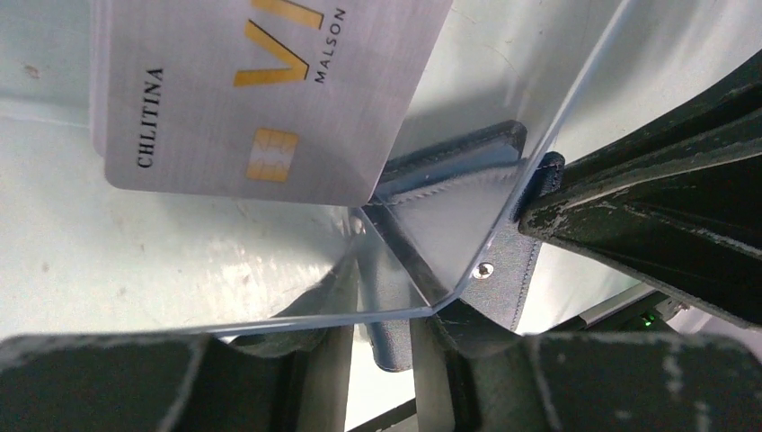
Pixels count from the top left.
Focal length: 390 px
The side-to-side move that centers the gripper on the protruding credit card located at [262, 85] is 24 millimeters left.
